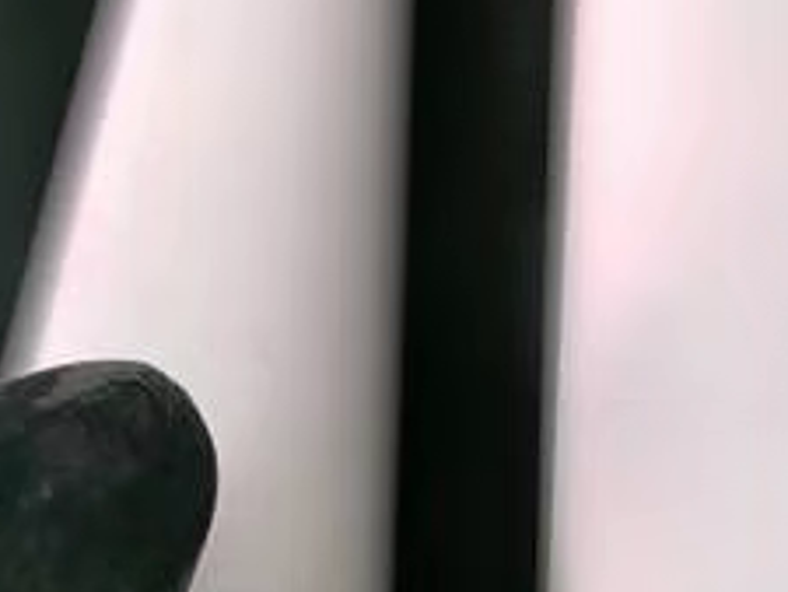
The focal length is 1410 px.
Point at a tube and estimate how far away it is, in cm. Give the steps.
Position in the image: (225, 208)
Edges: (28, 286), (395, 287)
Span in the image = sqrt((395 - 28)**2 + (287 - 286)**2) = 367 px
Physical span ~ 3.8 cm
Distance from the camera = focal length * physical span / span in the image = 1410 * 3.8 / 367 = 14.6 cm
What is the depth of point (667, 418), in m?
0.102
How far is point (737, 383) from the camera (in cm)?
10.3
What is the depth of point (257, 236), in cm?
13.7
